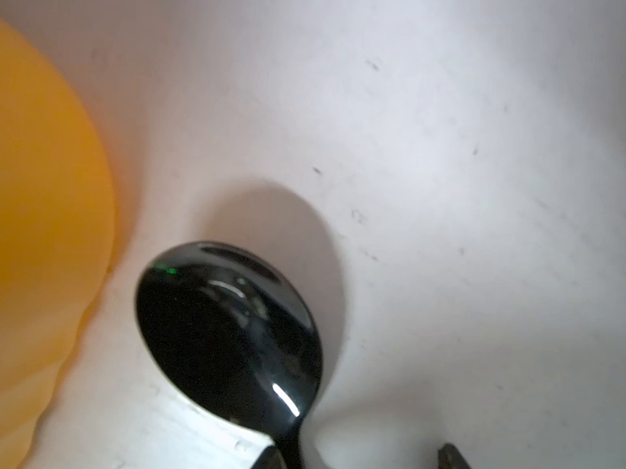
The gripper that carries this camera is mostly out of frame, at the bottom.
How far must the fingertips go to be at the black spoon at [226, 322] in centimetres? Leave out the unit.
5.4
